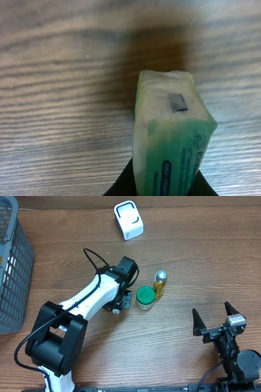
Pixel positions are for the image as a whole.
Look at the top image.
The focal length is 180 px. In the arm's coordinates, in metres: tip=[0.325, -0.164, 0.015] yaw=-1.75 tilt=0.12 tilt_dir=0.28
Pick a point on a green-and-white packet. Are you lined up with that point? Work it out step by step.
Green-and-white packet: at (169, 131)
Going straight down, the gripper lands at: (157, 138)
Offset right in the picture: about 0.006 m
Offset up in the picture: about 0.035 m
Picture right, in the arm's axes = (cos(yaw), sin(yaw)) = (cos(-1.75), sin(-1.75)) = (-0.178, -0.984)
Picture up, in the arm's axes = (-sin(yaw), cos(yaw)) = (0.984, -0.178)
Move = offset right * picture right + offset up * picture up = 0.006 * (-0.178, -0.984) + 0.035 * (0.984, -0.178) = (0.033, -0.012) m
New position = tip + move = (0.325, -0.164) + (0.033, -0.012) = (0.358, -0.176) m
Length of the move = sqrt(0.033^2 + (-0.012)^2) = 0.035 m
Lined up (within 0.02 m)? 0.035 >= 0.02, so no
